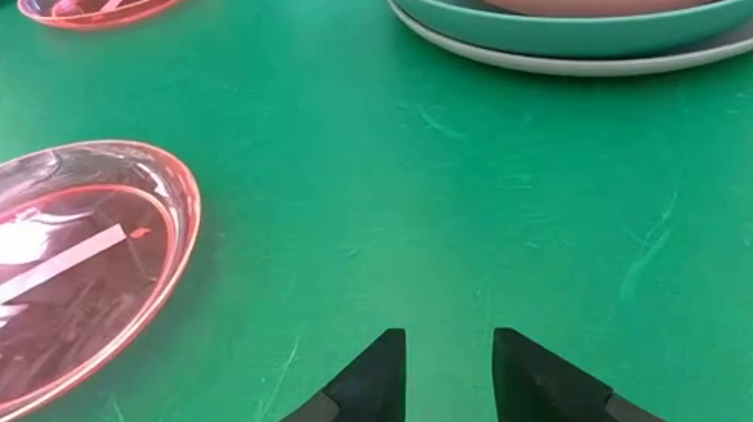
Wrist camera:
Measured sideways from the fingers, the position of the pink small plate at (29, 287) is 6.3 in left.
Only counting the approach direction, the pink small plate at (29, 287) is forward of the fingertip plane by 3.4 in.
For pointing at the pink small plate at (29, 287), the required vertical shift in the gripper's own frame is down.
